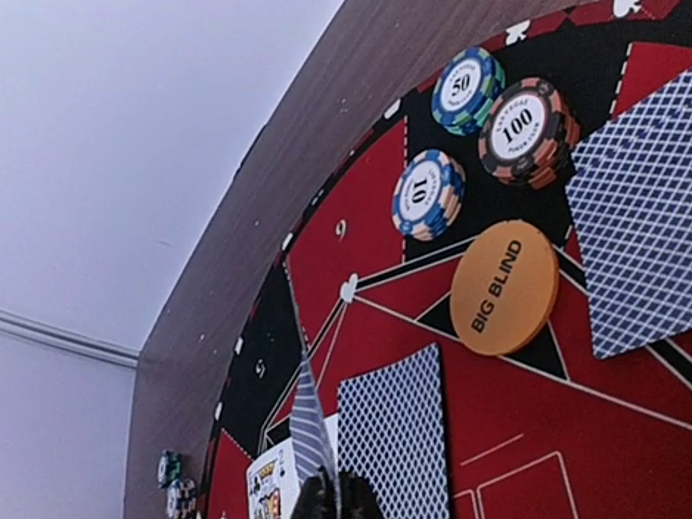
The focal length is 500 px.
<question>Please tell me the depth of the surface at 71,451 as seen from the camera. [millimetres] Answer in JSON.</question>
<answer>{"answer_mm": 695}</answer>
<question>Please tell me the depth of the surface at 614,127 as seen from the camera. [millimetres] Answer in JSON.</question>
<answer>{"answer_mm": 142}</answer>
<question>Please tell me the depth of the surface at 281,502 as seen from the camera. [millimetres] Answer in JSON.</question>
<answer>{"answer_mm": 253}</answer>
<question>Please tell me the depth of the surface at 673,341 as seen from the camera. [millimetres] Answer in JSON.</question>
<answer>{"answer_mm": 112}</answer>
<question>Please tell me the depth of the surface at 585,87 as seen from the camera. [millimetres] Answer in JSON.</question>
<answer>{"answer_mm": 161}</answer>
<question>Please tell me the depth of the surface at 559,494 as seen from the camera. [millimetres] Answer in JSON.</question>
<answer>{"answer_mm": 127}</answer>
